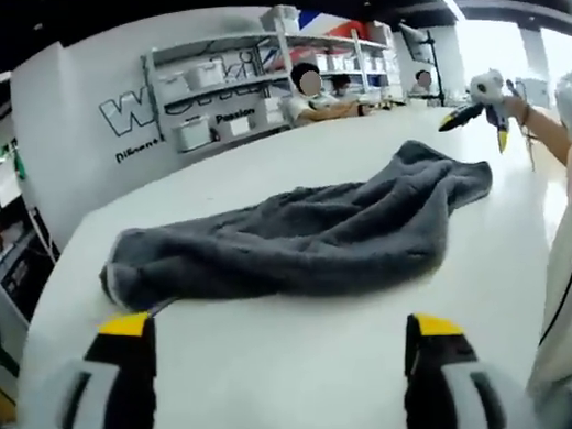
Please tell me the depth of the spot at pixel x=309, y=47 as seen from the camera. Answer in m.

It's about 3.115 m away.

Please compare the spot at pixel x=429, y=240 and the spot at pixel x=410, y=321 and say which is nearer to the camera.

The spot at pixel x=410, y=321, it seems.

How far do you reckon the spot at pixel x=410, y=321 is from the spot at pixel x=349, y=228 in m?

Around 0.158 m, point to point.

Going by depth from the camera, is the spot at pixel x=349, y=228 the nearer one relative to the spot at pixel x=310, y=121? Reply YES or NO.

YES

Of the spot at pixel x=182, y=37 and the spot at pixel x=339, y=182, which one is farther from the camera?

Farther: the spot at pixel x=182, y=37

How far do you reckon the spot at pixel x=339, y=182 is from the spot at pixel x=182, y=37 in m?

The distance is about 3.041 m.

